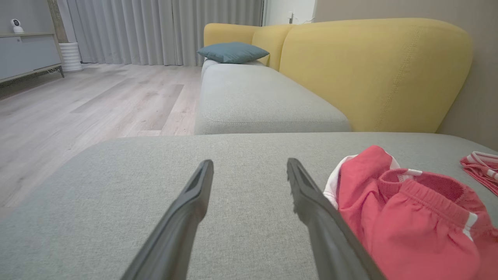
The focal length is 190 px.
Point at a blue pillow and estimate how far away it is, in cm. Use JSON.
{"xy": [237, 53], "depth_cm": 156.6}
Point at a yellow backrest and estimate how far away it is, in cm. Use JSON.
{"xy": [384, 66], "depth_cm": 60.4}
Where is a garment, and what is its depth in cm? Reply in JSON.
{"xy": [415, 216], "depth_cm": 16.8}
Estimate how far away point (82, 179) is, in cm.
28.8
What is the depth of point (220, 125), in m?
0.599
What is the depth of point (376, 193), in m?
0.223
